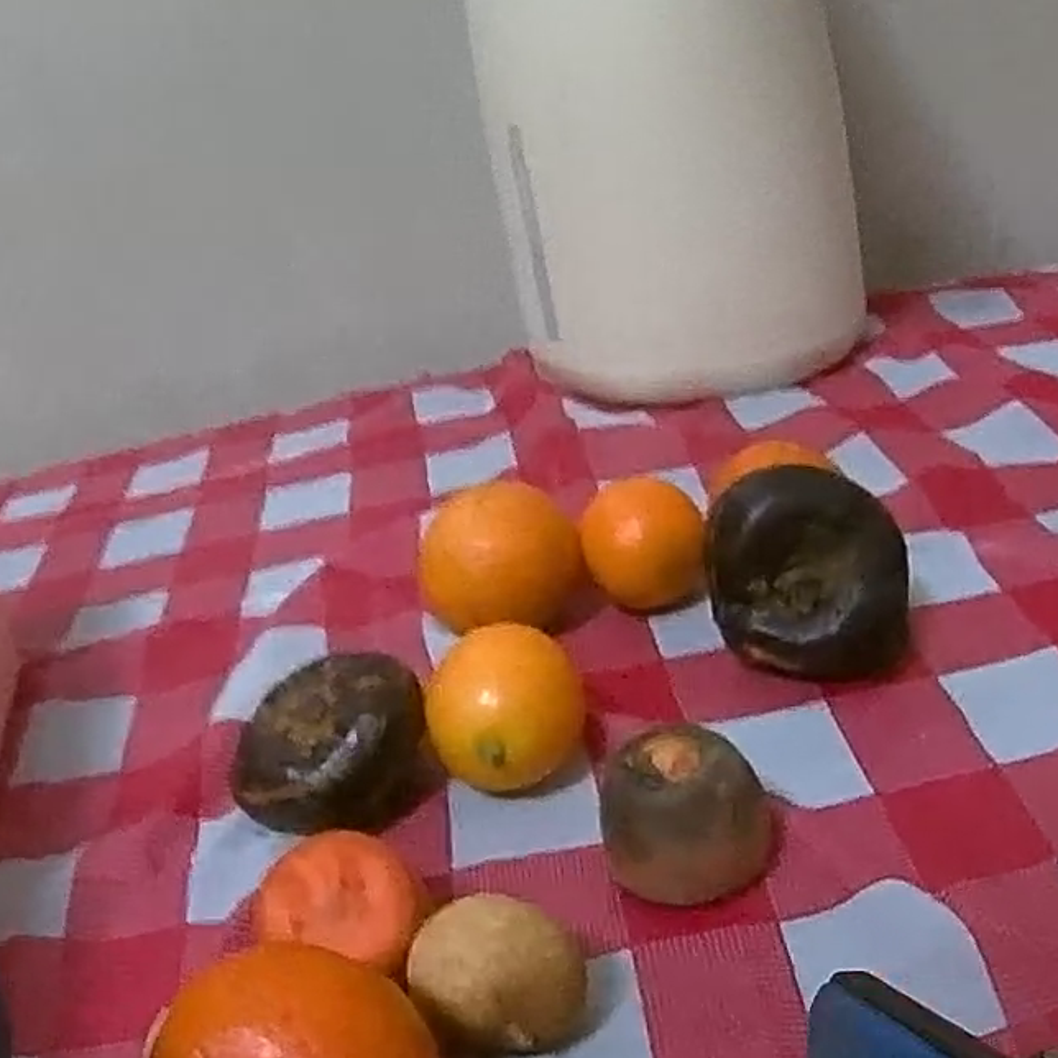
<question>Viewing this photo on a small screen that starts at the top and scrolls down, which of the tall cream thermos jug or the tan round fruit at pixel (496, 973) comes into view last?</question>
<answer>the tan round fruit</answer>
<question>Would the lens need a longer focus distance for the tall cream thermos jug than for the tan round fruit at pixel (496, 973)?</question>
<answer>yes</answer>
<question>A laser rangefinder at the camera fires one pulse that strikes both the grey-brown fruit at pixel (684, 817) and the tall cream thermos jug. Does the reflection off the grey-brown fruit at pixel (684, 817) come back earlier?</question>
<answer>yes</answer>
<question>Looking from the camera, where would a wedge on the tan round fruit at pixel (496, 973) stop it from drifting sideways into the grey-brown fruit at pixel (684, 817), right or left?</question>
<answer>right</answer>
